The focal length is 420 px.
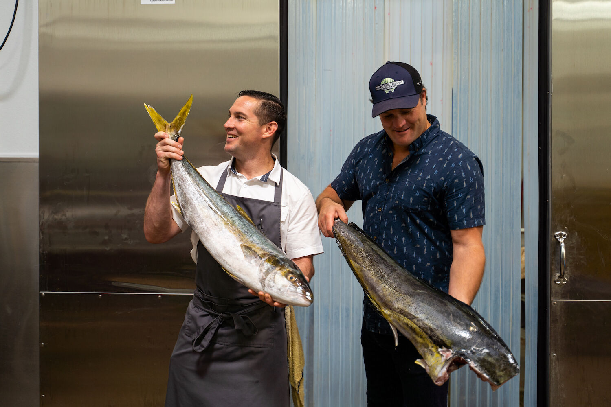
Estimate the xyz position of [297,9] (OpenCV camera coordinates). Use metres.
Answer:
(-0.05, -1.13, 2.45)

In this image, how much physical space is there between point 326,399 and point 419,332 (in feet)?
4.86

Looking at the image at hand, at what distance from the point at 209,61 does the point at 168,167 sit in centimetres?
110

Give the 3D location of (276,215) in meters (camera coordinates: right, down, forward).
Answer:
(-0.11, 0.05, 1.62)

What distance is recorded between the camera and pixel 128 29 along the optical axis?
7.88 ft

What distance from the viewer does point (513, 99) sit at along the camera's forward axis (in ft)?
7.90

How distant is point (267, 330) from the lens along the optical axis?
5.25 ft

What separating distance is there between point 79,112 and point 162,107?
0.51m

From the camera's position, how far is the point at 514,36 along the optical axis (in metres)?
2.40

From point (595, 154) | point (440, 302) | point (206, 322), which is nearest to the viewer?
point (440, 302)

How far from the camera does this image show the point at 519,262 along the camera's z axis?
242cm

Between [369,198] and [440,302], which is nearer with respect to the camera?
[440,302]

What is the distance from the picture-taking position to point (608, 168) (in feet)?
7.66

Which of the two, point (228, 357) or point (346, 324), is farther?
point (346, 324)

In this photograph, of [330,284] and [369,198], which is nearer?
[369,198]

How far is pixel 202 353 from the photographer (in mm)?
1581

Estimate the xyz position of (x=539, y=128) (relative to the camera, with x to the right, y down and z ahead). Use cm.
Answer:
(133, -43, 239)

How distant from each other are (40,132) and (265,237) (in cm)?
183

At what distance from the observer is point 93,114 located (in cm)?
244

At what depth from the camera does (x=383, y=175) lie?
5.24 ft

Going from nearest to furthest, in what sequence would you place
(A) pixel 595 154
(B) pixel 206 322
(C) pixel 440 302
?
(C) pixel 440 302, (B) pixel 206 322, (A) pixel 595 154

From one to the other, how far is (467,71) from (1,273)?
9.92ft

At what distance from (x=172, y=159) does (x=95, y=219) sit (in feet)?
4.07
